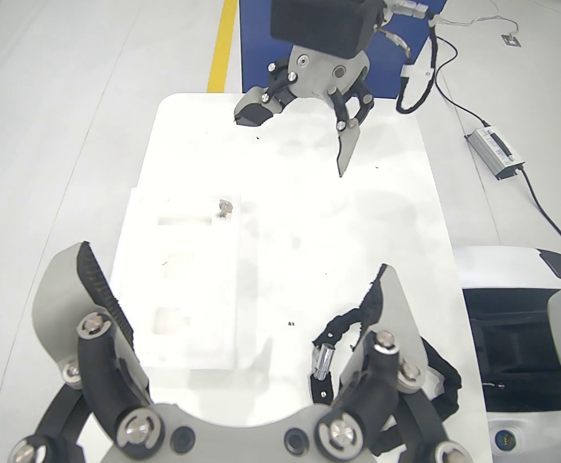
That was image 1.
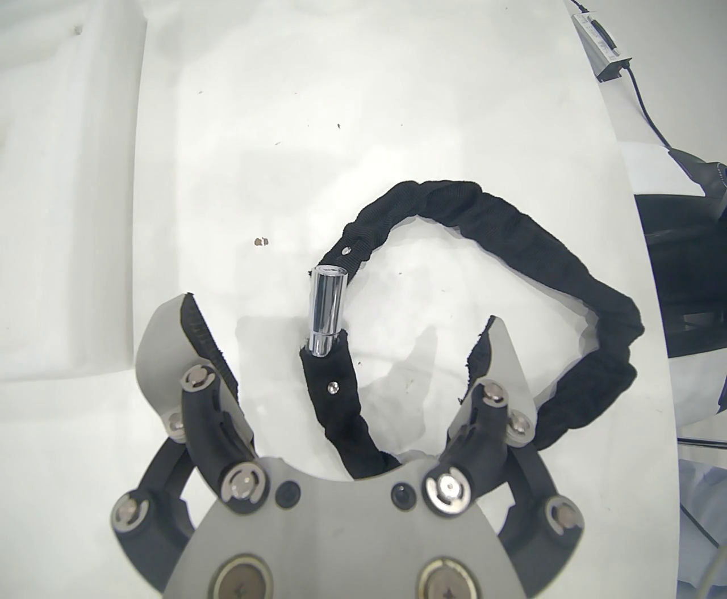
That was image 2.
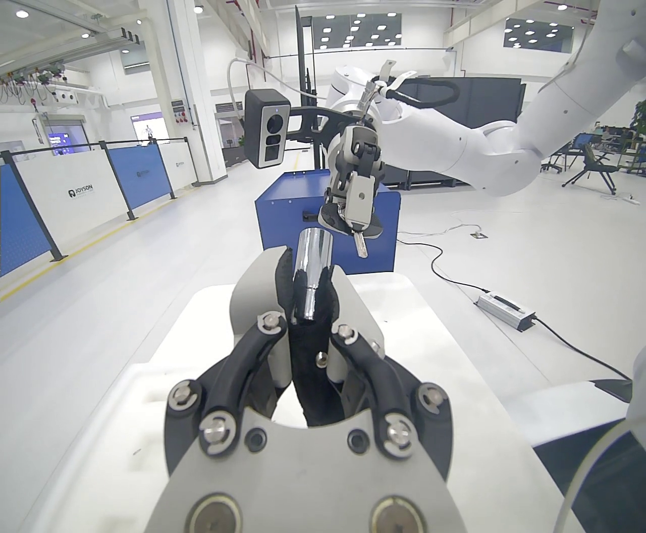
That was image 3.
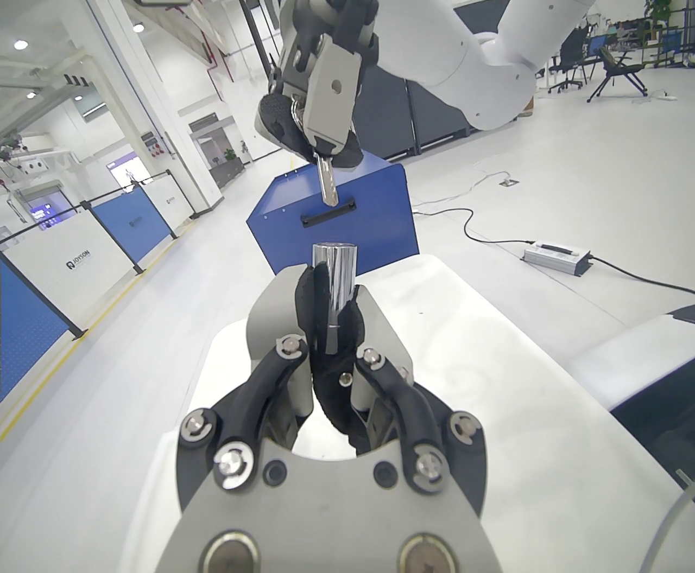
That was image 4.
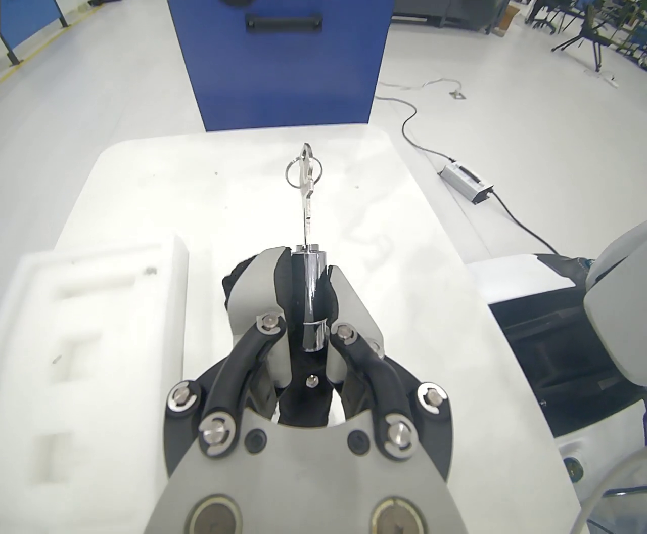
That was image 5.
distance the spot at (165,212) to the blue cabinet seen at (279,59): 38 cm
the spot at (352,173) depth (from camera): 45 cm
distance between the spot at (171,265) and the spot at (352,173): 34 cm
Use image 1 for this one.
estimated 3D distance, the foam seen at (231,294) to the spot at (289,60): 30 cm
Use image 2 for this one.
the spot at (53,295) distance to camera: 13 cm
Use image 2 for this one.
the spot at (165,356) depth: 8 cm
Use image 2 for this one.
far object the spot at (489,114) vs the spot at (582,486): the spot at (489,114)
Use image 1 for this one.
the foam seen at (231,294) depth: 39 cm
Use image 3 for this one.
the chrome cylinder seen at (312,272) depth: 12 cm
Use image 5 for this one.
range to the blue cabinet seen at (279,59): 47 cm
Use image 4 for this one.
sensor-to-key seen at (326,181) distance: 12 cm
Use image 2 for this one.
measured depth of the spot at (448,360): 17 cm
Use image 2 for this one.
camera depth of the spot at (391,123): 20 cm
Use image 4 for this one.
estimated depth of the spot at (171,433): 41 cm
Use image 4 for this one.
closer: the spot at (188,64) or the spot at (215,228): the spot at (215,228)
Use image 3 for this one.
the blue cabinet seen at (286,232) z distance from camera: 72 cm
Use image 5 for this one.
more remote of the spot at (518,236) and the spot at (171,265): the spot at (518,236)
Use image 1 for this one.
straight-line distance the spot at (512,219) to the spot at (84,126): 221 cm
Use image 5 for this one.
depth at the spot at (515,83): 225 cm
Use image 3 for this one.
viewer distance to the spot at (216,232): 298 cm
